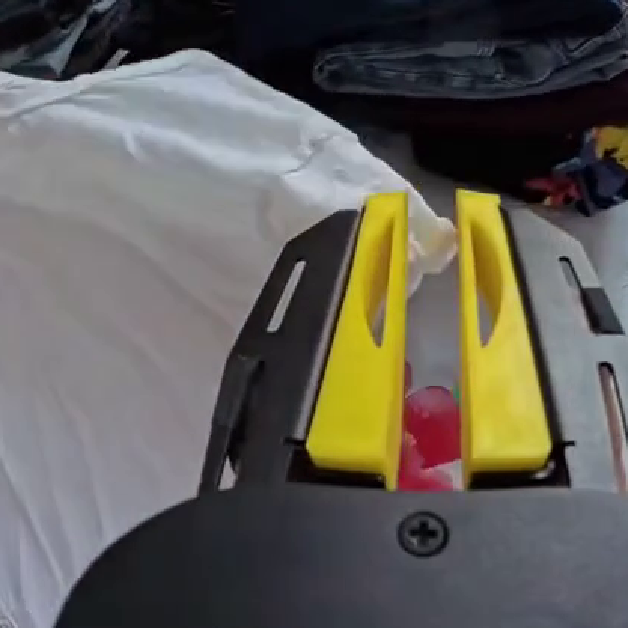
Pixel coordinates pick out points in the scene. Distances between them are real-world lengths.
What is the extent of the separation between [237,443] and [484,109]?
1.107ft

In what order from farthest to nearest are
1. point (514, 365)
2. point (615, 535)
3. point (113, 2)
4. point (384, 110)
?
point (113, 2), point (384, 110), point (514, 365), point (615, 535)

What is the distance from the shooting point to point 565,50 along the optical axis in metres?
0.227

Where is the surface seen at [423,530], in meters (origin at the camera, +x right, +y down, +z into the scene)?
(0.013, 0.030, 0.054)

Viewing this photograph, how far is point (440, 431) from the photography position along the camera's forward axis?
31.9cm

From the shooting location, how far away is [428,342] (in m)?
0.343

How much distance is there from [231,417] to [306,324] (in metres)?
0.023

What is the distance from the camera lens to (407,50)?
276mm

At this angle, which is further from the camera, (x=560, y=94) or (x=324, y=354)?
(x=560, y=94)

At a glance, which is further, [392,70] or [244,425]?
[392,70]

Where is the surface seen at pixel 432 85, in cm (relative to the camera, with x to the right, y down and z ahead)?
(9.2, -18.2, 29.6)

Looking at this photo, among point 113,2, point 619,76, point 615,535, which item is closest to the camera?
point 615,535

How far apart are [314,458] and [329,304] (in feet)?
0.102

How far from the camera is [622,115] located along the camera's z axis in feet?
0.807

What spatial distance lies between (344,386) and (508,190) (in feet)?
1.204

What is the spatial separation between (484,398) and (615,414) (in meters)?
0.023

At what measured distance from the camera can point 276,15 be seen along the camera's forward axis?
0.272m

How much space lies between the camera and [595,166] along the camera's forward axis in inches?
11.90

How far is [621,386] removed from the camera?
0.062m

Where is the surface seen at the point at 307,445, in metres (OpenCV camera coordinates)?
(-0.001, 0.021, 0.069)

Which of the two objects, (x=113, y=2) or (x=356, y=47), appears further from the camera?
(x=113, y=2)

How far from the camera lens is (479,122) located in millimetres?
315

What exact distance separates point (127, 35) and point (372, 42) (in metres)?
0.257
